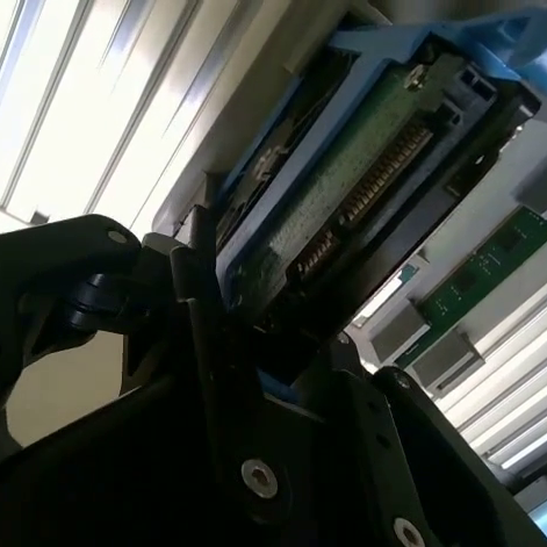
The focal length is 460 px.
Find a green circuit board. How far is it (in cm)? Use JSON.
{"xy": [525, 231], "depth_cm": 22.7}
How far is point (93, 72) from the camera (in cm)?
21.3
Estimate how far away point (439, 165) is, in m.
0.080
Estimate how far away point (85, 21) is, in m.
0.202
